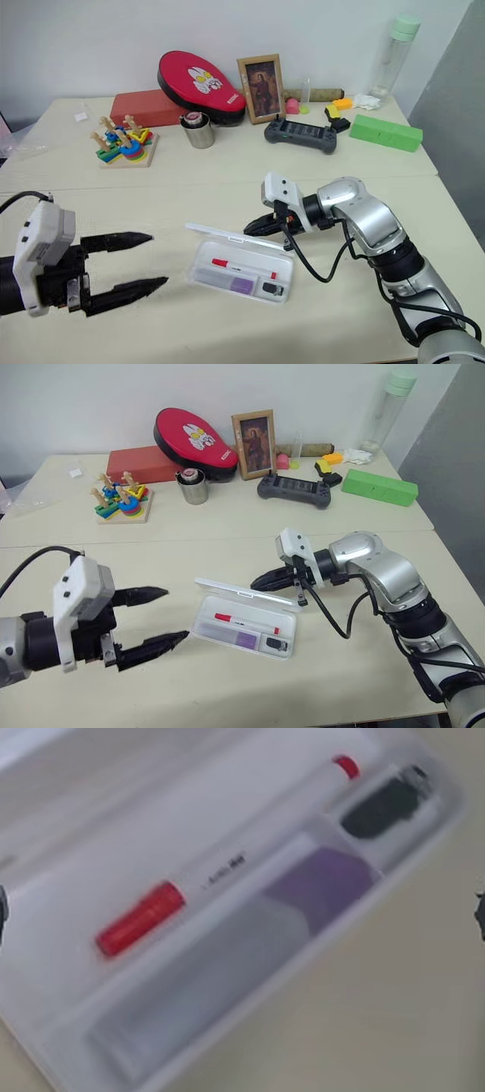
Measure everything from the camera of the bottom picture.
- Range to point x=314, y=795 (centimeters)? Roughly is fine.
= 29
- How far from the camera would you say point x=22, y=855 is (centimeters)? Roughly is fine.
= 25
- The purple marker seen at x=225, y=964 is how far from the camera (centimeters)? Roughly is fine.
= 26
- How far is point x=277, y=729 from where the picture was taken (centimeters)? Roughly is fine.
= 30
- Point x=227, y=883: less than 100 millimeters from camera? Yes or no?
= no
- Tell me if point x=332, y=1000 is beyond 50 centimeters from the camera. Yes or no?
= no
